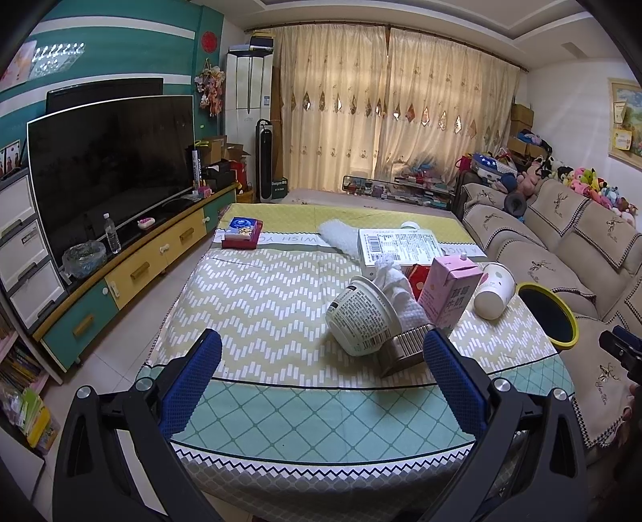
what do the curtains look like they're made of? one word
fabric
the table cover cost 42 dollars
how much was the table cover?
42 dollars
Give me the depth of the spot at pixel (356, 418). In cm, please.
21.2 cm
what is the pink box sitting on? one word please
table
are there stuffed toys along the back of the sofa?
yes, there are
